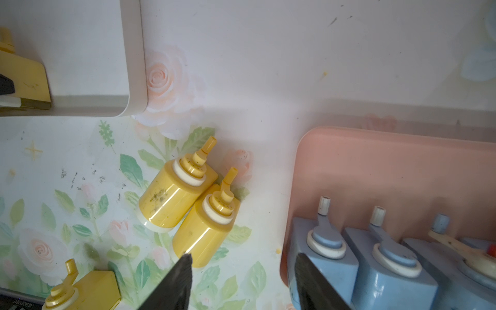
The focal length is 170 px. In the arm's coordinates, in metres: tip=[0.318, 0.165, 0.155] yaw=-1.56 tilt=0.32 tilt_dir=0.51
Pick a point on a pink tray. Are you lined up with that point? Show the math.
Pink tray: at (389, 166)
Where the gripper would land: (260, 181)
Error right in the picture ≈ 0.152 m
Error up in the picture ≈ 0.026 m
Picture right, in the arm's axes = (cos(yaw), sin(yaw)) = (cos(-1.56), sin(-1.56)) = (0.011, -1.000)
Picture up, in the arm's axes = (-sin(yaw), cos(yaw)) = (1.000, 0.011)
Move = error right × picture right + error up × picture up = 0.152 × (0.011, -1.000) + 0.026 × (1.000, 0.011) = (0.028, -0.152) m
New position = tip + move = (0.318, 0.165) + (0.028, -0.152) = (0.346, 0.013) m
Distance to move = √(0.028² + (-0.152)²) = 0.155 m
Lined up (within 0.02 m)? 0.155 ≥ 0.02, so no
